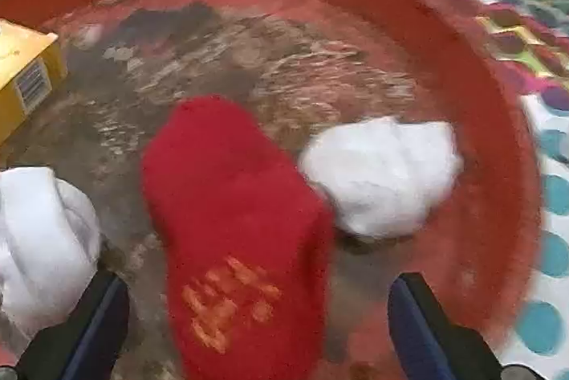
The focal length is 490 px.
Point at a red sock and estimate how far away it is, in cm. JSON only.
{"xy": [247, 233], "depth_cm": 15.5}
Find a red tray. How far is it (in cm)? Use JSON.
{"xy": [305, 34], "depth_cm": 29.2}
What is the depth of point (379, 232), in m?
0.187
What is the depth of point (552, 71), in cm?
27.2
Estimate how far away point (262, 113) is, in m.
0.250
